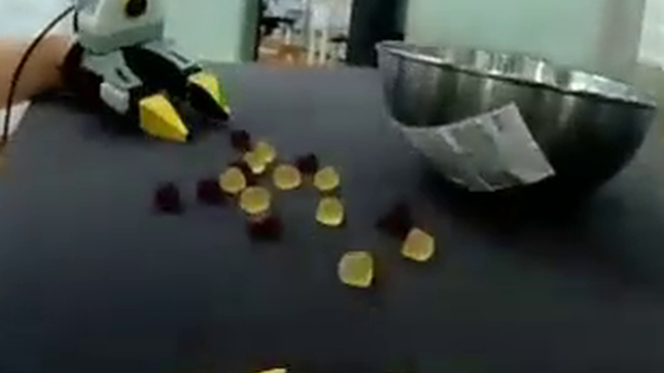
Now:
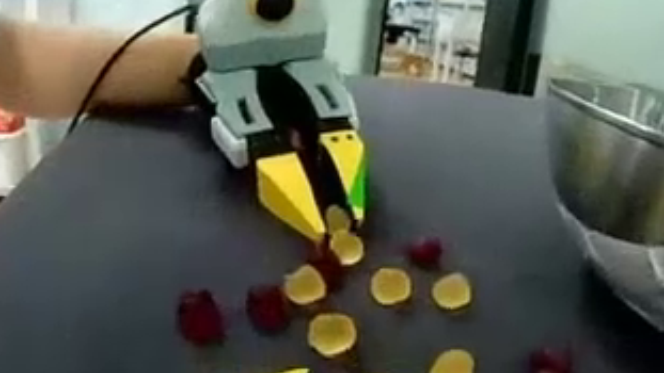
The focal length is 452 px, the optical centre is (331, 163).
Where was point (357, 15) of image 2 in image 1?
[234, 8]
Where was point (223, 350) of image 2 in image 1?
[191, 214]
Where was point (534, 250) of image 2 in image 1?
[385, 160]
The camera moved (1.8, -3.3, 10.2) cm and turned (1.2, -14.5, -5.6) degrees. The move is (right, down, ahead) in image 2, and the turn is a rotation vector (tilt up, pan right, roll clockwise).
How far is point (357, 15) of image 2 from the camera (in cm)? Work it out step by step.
Match in image 1: (234, 8)
Lens distortion: too large to triangulate
Estimated depth ≈ 175.7 cm
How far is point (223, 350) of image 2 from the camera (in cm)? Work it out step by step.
Match in image 1: (191, 214)
Lens distortion: too large to triangulate
Estimated depth ≈ 13.1 cm
